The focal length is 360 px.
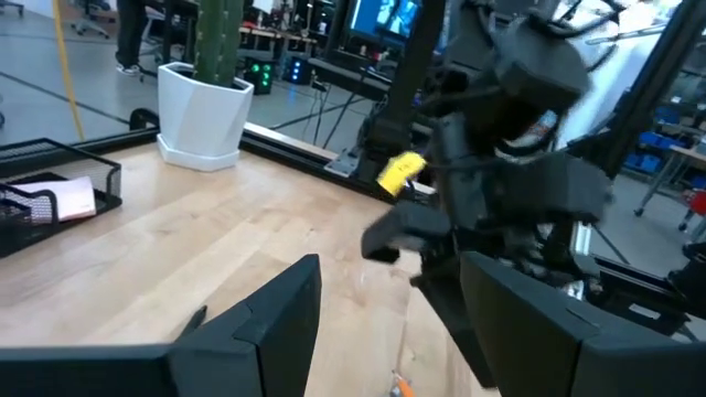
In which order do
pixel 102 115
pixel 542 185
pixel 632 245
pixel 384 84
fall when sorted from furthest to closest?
pixel 632 245 > pixel 102 115 > pixel 384 84 > pixel 542 185

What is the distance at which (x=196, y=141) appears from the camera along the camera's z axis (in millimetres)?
550

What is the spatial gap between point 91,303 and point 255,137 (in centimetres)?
49.7

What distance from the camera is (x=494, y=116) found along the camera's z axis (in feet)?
0.795

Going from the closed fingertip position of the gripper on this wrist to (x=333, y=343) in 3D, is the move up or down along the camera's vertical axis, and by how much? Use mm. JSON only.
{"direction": "down", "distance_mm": 112}

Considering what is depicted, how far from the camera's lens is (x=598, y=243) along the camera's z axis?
319.4 cm

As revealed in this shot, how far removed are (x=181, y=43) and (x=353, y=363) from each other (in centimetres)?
486.3

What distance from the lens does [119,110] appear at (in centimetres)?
299.9

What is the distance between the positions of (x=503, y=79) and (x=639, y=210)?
18.523ft

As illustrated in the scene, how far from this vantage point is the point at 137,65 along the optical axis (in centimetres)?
403.9

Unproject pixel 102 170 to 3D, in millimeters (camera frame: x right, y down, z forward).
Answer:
(-297, -37, 414)

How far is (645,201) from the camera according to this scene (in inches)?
185.94

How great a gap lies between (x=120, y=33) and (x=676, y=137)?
672.4 cm

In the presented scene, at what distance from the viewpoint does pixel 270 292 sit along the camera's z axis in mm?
79

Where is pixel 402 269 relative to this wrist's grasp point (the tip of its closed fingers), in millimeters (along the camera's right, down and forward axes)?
(52, 71, 367)

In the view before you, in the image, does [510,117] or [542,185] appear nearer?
[542,185]

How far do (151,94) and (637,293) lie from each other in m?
4.188

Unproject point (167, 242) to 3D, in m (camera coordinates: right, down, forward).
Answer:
(-0.209, 0.044, 0.393)

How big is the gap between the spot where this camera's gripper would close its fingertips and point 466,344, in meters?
0.141

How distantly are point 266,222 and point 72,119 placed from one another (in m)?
2.995

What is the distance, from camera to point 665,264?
125.82 inches

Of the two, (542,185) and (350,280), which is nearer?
(542,185)

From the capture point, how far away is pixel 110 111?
2.942 meters

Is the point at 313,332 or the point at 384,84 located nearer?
the point at 313,332

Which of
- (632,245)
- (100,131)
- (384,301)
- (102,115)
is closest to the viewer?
(384,301)

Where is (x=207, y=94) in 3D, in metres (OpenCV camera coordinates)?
(-0.214, -0.156, 0.515)

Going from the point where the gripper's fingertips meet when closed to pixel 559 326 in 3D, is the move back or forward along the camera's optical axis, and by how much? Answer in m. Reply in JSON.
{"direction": "back", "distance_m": 0.048}
